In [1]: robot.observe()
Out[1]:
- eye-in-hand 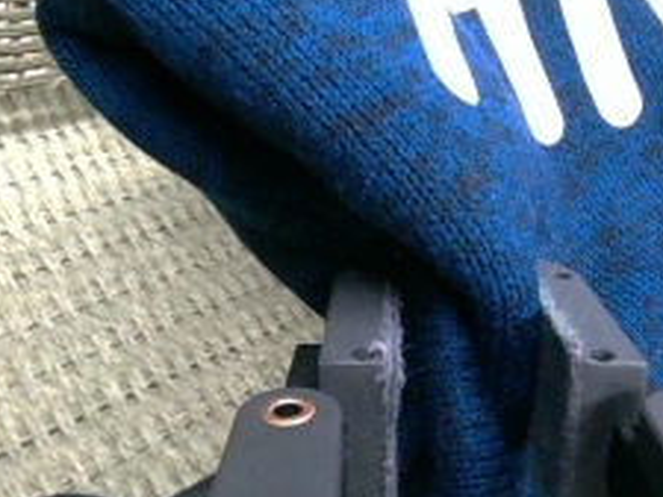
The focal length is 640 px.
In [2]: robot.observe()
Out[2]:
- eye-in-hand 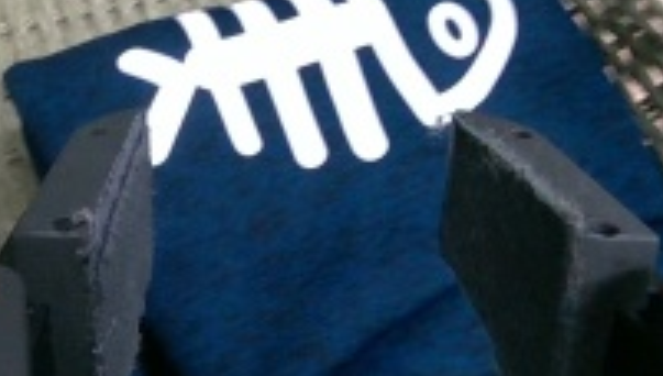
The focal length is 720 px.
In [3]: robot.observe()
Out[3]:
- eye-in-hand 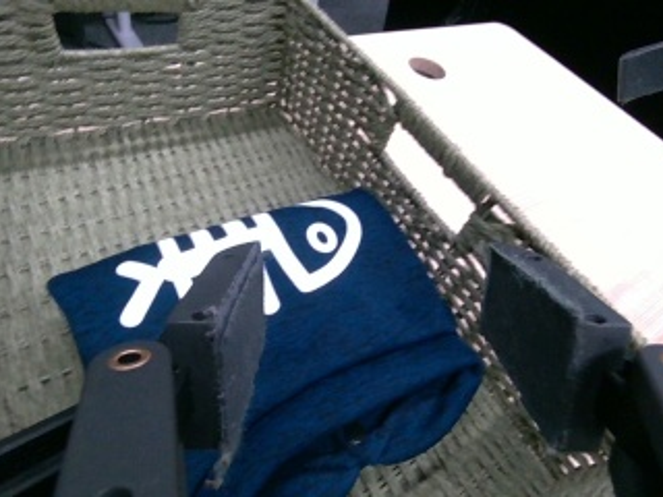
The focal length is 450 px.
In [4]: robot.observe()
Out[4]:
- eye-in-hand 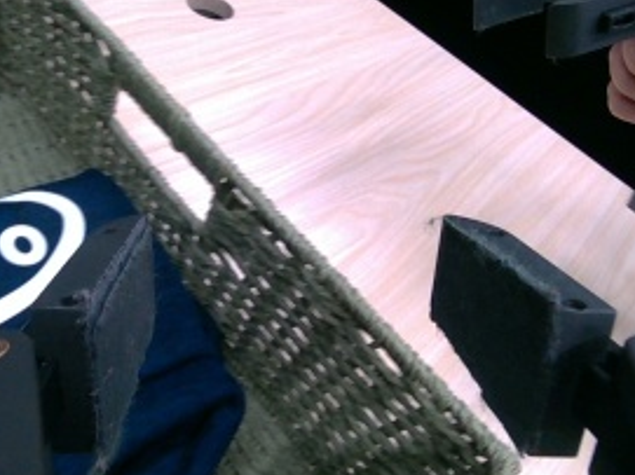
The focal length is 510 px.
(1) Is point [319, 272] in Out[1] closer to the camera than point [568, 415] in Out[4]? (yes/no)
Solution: No
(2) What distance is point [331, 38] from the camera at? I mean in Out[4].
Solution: About 55.5 cm
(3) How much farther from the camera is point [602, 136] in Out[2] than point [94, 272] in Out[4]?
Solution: 18.9 cm
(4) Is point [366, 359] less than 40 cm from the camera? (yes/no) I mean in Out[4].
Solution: Yes
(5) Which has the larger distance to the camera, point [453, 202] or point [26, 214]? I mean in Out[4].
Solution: Point [453, 202]
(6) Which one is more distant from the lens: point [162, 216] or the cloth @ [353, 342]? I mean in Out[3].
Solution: Point [162, 216]
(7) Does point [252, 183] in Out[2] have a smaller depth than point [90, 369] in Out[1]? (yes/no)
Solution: Yes
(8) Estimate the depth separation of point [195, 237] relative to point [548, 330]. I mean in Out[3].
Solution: About 18.1 cm
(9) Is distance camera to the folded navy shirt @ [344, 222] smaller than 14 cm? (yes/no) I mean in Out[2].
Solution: No
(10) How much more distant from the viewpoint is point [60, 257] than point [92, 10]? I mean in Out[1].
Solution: About 22.9 cm
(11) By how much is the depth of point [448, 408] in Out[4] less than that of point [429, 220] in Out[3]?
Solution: 11.3 cm
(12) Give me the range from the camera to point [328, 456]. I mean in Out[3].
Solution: About 21.6 cm
